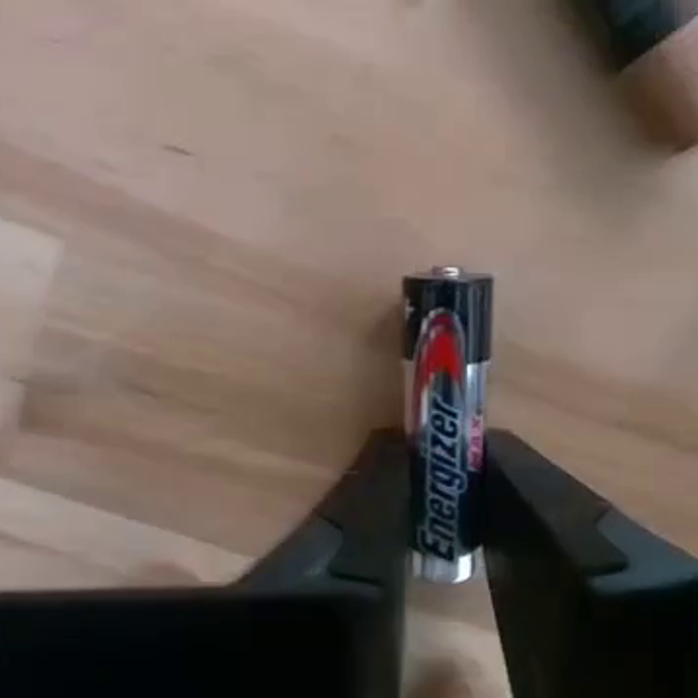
What lateral offset do the fingertips have to make up to be aligned with the black-and-silver battery at x=444, y=291? I need it in cm.

0.2 cm left

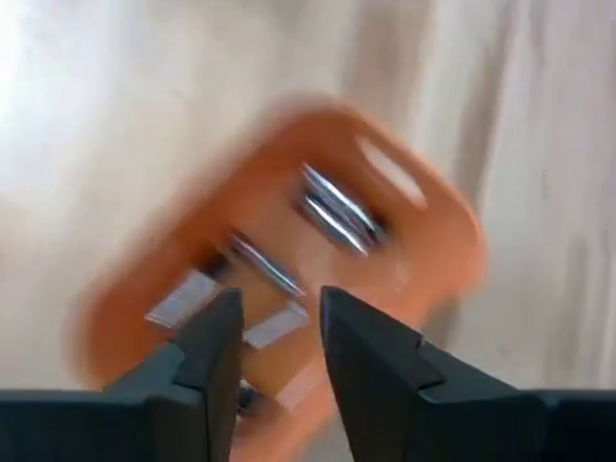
What lateral offset do the fingertips have to make up to be aligned with the orange bin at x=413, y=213?
a. 6.2 cm right
b. 6.2 cm left

a.

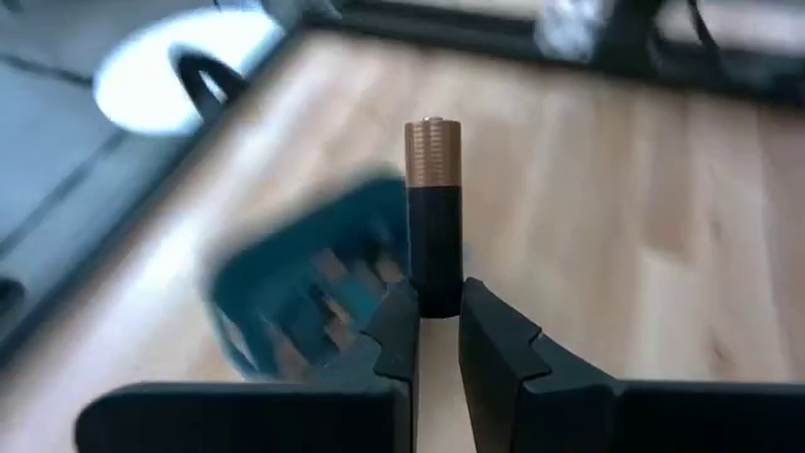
What lateral offset do the fingertips have to make up to be aligned with the copper-topped black battery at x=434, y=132? I need it in cm.

0.3 cm left

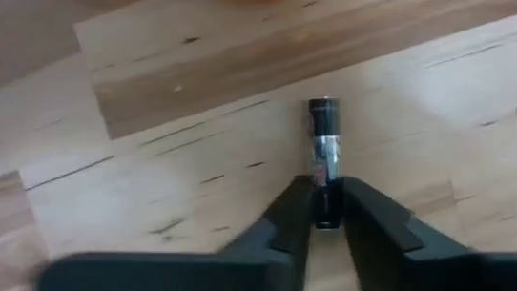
What lateral offset do the fingertips have to make up to be aligned with the black-and-silver battery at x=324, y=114? I need it in cm.

0.3 cm left

